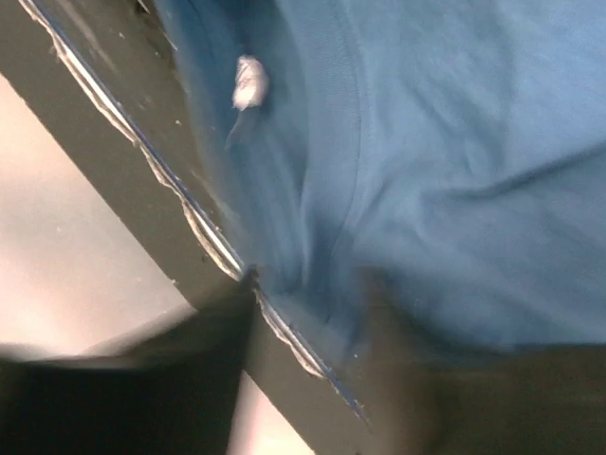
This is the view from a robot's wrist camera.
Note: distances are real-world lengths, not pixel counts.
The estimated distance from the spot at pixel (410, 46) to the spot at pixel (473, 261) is 0.090m.
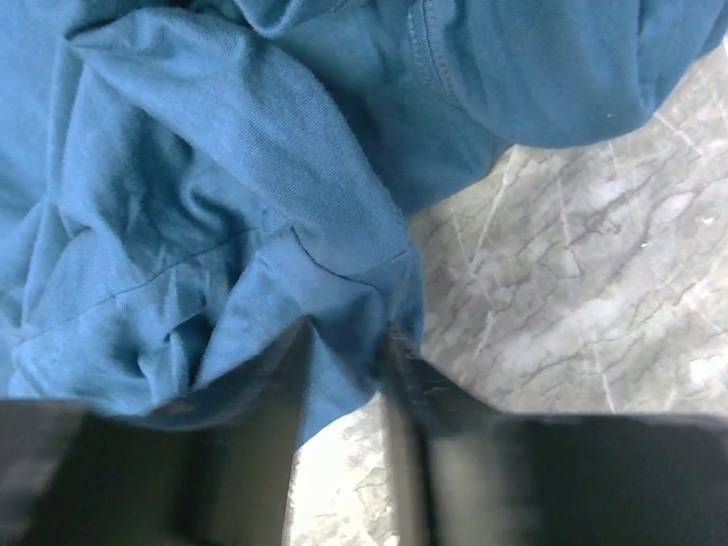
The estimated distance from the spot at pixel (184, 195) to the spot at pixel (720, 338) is 0.209m.
